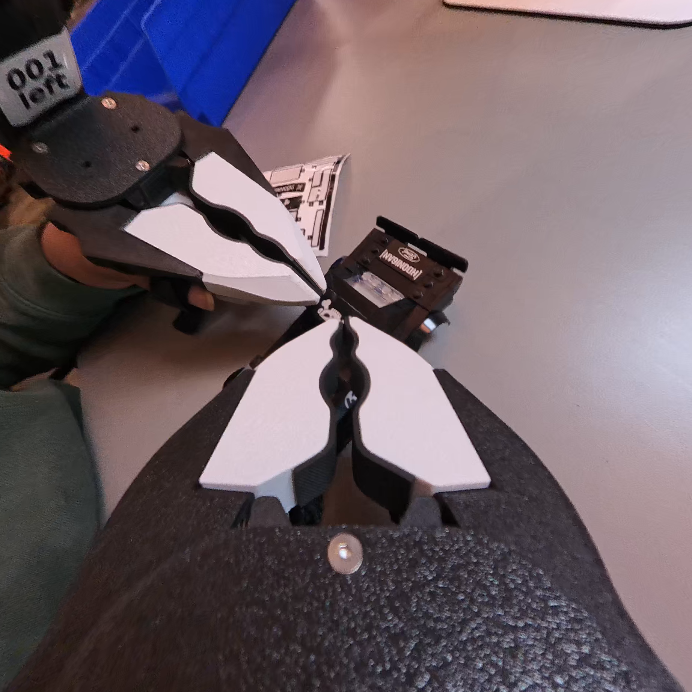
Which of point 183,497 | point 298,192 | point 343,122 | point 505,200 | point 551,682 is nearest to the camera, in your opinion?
point 551,682

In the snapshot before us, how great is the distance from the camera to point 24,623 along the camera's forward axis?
0.541 ft

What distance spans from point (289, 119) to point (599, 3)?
0.25 metres

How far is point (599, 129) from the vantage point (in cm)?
17.8

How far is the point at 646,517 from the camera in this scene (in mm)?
118

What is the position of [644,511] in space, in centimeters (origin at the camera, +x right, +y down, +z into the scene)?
(11.6, 6.4, 11.9)

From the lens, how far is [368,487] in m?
0.07

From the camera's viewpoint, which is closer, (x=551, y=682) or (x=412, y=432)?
(x=551, y=682)

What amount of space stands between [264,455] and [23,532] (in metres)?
0.22

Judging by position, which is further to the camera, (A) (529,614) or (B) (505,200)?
(B) (505,200)

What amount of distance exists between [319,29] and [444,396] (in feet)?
1.54

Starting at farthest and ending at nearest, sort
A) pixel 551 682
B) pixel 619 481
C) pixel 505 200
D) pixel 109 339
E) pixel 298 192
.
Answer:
1. pixel 109 339
2. pixel 298 192
3. pixel 505 200
4. pixel 619 481
5. pixel 551 682

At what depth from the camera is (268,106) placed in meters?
0.33

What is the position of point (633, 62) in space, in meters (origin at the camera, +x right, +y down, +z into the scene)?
(0.178, -0.176, 0.184)

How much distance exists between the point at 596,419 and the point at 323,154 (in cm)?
27.6

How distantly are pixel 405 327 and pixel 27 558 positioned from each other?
25.2 centimetres

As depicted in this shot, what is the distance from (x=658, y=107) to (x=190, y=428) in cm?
28.2

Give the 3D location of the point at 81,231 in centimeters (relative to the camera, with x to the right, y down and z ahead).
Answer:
(-11.7, -5.1, 13.3)

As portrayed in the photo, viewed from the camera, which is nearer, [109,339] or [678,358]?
[678,358]

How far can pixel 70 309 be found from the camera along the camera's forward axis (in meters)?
0.24

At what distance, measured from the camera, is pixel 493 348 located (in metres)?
0.16

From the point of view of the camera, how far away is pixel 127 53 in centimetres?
39.9

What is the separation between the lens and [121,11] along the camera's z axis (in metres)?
0.39
